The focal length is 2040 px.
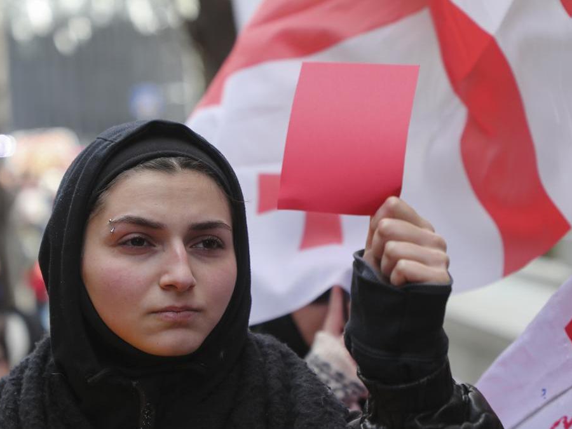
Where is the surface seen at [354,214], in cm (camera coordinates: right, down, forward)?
(12, 0, 343)

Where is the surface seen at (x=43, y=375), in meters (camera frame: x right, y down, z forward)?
(-0.46, 0.31, 3.86)

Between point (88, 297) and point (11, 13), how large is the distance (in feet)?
154

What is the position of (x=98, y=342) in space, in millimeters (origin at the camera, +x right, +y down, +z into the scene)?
(-341, 232, 3704)

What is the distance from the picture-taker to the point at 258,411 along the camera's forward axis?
3729mm

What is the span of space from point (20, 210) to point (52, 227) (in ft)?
108

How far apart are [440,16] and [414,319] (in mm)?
2372

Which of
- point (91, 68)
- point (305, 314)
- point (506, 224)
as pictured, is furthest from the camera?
point (91, 68)

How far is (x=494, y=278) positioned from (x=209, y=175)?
1712 mm

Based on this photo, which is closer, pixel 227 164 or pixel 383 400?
pixel 383 400

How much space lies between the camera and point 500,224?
5.23 meters

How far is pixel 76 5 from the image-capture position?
172 feet

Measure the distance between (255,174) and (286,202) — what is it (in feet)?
8.18

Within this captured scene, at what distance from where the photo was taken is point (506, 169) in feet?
17.0

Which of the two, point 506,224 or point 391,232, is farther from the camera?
point 506,224

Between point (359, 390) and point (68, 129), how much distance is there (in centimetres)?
6575

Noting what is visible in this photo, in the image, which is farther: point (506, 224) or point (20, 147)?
point (20, 147)

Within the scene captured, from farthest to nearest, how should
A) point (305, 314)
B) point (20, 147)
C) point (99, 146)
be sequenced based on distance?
point (20, 147)
point (305, 314)
point (99, 146)

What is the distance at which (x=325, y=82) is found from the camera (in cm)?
354

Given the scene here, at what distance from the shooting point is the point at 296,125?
138 inches

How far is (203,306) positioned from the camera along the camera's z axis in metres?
3.54

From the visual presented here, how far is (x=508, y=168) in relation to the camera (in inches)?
204

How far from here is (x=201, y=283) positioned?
3.56 meters
